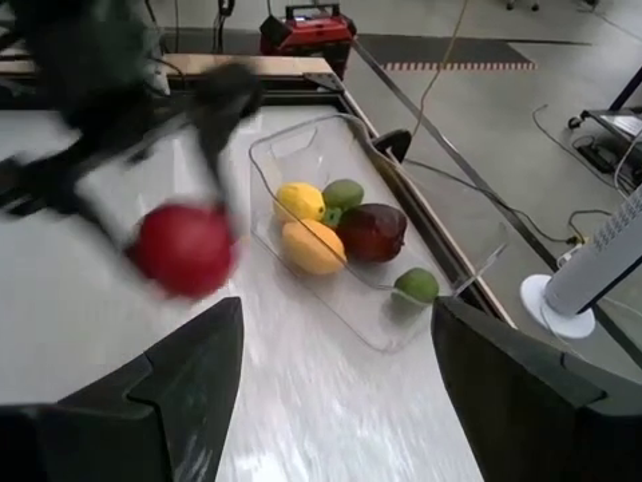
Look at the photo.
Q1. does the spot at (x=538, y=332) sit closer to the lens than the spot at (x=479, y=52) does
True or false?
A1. True.

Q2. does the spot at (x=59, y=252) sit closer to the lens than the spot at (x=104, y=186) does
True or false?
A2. True.

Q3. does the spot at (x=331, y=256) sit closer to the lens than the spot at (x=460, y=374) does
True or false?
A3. False.

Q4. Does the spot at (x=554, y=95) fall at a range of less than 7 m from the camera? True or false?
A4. True.

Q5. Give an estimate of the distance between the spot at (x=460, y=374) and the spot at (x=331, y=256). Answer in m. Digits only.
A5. 0.374

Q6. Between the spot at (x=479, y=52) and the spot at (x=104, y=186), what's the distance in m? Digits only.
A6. 3.902

